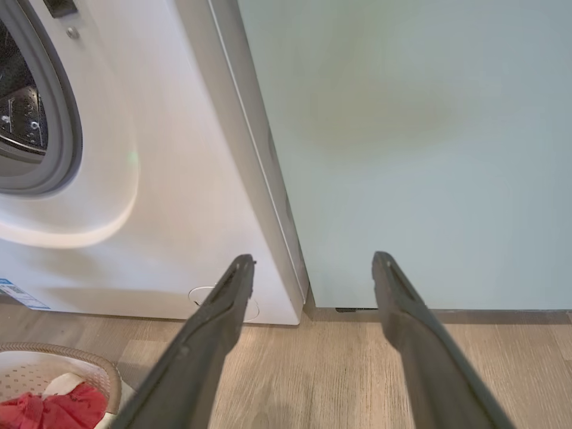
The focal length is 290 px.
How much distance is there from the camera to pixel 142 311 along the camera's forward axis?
1.766 ft

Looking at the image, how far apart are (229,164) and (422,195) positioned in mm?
179

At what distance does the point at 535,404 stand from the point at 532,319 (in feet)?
0.440

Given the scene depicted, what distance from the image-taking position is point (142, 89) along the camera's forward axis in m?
0.228

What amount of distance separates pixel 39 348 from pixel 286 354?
0.348m

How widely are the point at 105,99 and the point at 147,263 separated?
22.8 centimetres

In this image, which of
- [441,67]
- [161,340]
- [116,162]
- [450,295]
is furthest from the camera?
[161,340]

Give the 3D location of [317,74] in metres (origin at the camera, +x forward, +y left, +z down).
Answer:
(0.202, -0.023, -0.099)

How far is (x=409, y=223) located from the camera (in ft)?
0.941

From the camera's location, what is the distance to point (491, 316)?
1.458 feet

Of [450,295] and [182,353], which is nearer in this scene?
[182,353]

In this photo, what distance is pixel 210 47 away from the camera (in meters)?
0.206

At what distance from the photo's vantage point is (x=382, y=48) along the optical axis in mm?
184

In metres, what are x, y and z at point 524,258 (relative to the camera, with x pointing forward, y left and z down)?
(0.295, -0.263, 0.049)

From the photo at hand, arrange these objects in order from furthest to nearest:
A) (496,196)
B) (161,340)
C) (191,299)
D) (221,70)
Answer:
(161,340), (191,299), (496,196), (221,70)

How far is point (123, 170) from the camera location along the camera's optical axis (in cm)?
31.4

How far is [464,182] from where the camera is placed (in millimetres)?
243

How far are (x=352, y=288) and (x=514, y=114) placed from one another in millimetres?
264

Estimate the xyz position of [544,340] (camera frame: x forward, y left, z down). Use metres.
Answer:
(0.400, -0.394, 0.193)

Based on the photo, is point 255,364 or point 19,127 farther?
point 255,364

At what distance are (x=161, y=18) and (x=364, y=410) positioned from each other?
0.484m

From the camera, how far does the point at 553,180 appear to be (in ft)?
0.739

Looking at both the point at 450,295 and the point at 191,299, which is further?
the point at 191,299
